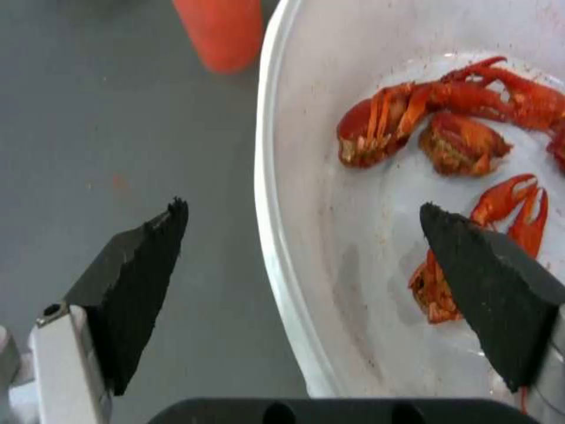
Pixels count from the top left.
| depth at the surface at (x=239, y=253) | 18.9 centimetres. |
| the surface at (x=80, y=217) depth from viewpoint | 21.0 centimetres. |
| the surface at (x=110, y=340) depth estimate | 7.3 centimetres. |
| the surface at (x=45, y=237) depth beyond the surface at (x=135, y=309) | 12.6 centimetres. |
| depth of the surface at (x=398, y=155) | 19.1 centimetres. |
